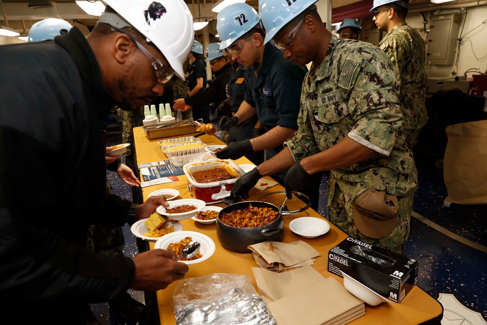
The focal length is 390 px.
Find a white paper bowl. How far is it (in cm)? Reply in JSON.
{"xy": [195, 237], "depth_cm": 105.0}
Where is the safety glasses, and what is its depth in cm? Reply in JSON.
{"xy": [154, 62], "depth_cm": 81.2}
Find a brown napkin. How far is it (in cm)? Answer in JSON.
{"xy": [283, 255], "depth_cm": 98.9}
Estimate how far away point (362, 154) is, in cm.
112.2
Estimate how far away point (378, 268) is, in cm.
84.2
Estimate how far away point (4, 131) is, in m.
0.623
